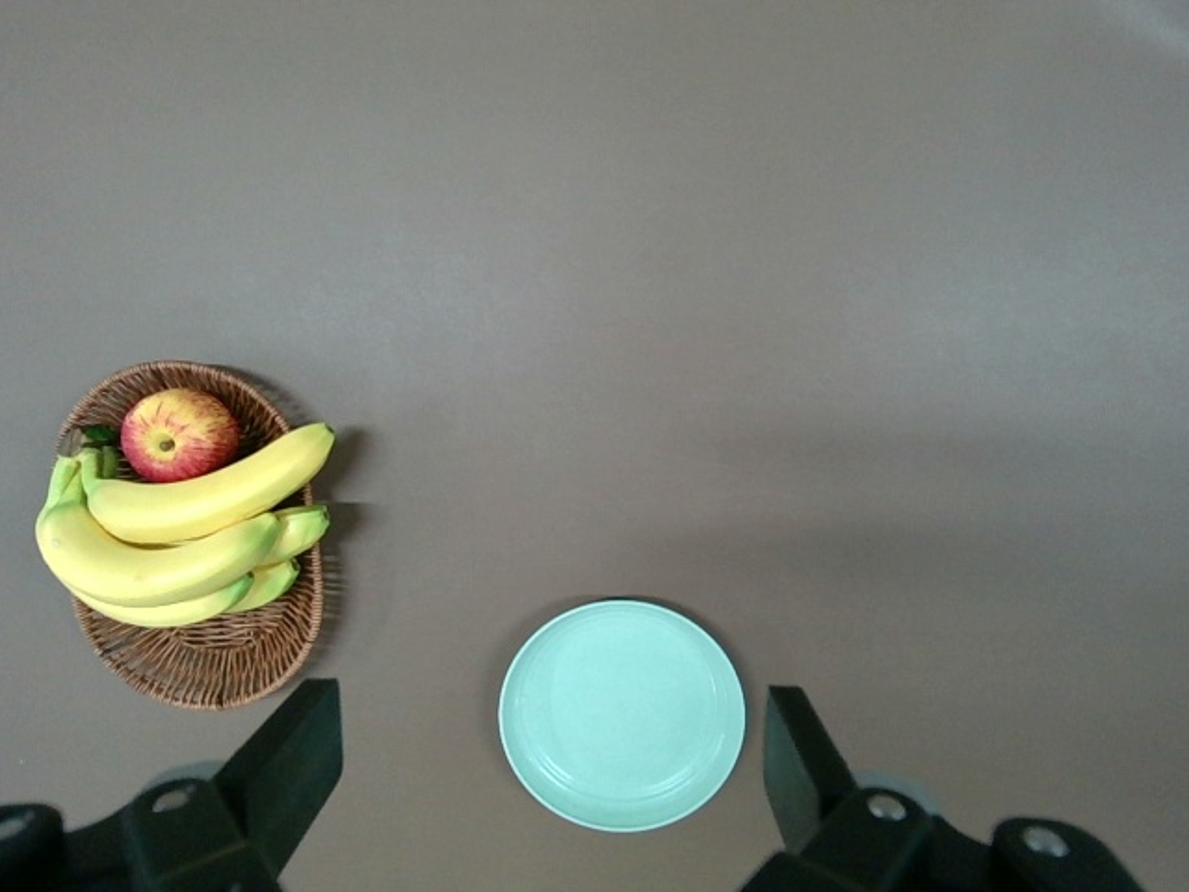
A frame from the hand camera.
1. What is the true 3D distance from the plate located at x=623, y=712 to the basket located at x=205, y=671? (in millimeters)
Looks like 350 mm.
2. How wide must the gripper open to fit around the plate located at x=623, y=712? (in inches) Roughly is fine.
My estimate is 8 in.
